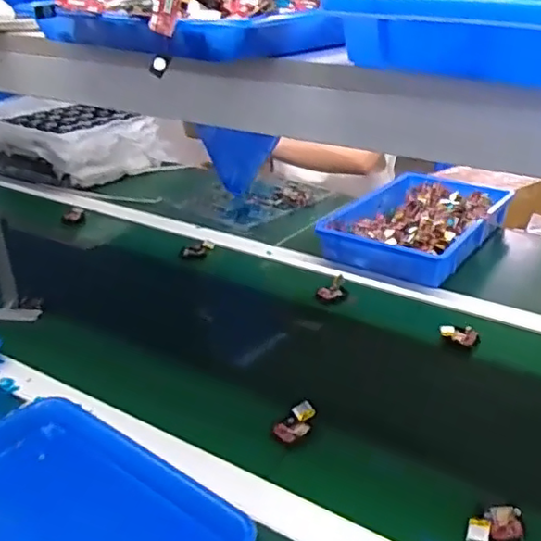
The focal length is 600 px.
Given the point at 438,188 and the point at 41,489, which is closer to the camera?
the point at 41,489

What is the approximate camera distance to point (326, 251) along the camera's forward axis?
100.3 centimetres

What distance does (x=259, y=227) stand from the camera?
44.61 inches

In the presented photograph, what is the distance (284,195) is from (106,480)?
718mm

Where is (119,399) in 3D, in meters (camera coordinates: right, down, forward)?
(-0.230, 0.201, 1.024)

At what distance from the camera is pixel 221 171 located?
120.3cm

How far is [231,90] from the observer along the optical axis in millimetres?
410

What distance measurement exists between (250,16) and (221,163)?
837mm

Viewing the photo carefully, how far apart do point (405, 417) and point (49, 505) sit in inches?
16.87

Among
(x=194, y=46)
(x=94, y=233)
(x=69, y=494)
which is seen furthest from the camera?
(x=94, y=233)

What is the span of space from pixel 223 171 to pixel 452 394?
0.637 m

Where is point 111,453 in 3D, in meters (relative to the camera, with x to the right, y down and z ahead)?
(-0.157, 0.186, 0.670)

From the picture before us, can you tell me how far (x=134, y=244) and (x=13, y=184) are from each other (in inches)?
11.68

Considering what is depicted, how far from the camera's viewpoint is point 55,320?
0.963m

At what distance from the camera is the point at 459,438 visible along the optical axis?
2.587 ft

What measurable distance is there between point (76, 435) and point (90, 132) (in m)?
0.812

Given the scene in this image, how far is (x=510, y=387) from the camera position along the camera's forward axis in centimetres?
77.2

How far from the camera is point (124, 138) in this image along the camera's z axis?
55.54 inches

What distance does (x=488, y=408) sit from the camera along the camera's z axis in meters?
0.780

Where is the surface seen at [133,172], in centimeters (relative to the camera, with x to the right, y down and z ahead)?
(-30.8, -23.3, 145.9)

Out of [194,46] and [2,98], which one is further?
[2,98]

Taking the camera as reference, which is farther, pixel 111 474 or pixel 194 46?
pixel 111 474

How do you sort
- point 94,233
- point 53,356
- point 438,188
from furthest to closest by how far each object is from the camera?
point 94,233, point 438,188, point 53,356
